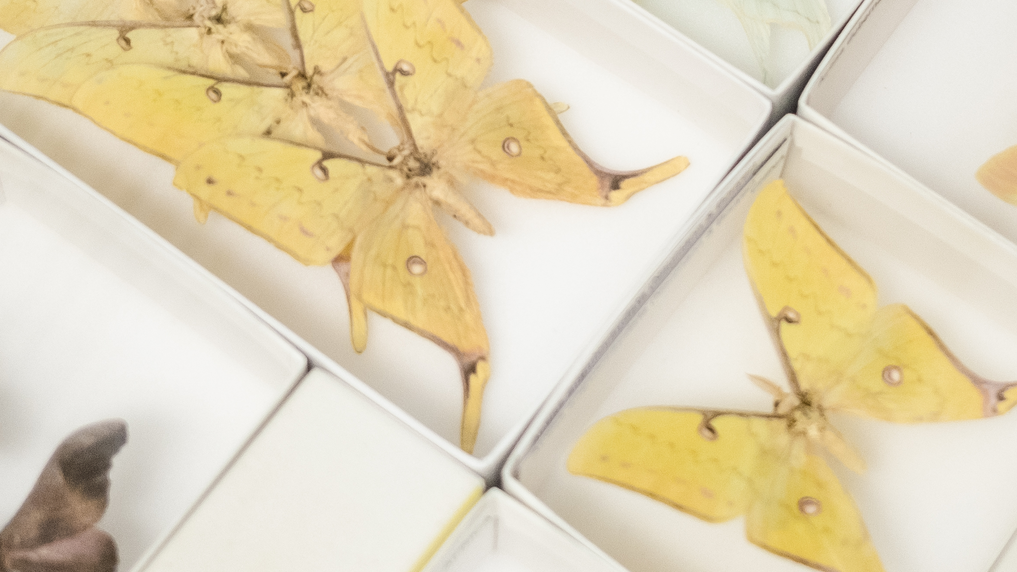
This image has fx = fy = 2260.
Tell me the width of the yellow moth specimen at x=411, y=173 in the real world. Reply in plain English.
The breadth of the yellow moth specimen at x=411, y=173 is about 97 mm.
